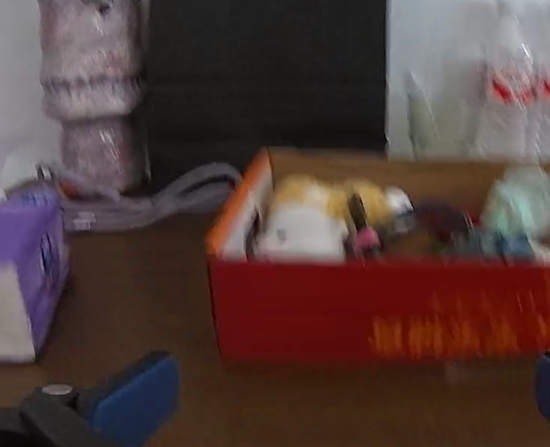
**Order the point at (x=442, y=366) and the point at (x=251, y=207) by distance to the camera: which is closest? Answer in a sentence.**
Between the point at (x=251, y=207) and the point at (x=442, y=366), the nearer to the camera turns out to be the point at (x=442, y=366).

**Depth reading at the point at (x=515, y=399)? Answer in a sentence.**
The camera is separated from the point at (x=515, y=399) by 10.7 inches.

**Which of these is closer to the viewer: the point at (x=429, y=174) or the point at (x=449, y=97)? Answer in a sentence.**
Comparing the point at (x=429, y=174) and the point at (x=449, y=97), the smaller distance from the camera belongs to the point at (x=429, y=174).

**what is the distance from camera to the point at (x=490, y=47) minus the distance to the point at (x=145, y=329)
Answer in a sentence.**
Depth-wise, the point at (x=490, y=47) exceeds the point at (x=145, y=329) by 8.9 inches.

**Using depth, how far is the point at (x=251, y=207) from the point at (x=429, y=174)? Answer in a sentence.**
The distance from the point at (x=251, y=207) to the point at (x=429, y=174) is 6.7 inches.

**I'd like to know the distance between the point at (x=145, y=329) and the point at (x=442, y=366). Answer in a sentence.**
The actual distance between the point at (x=145, y=329) and the point at (x=442, y=366) is close to 7.5 inches.

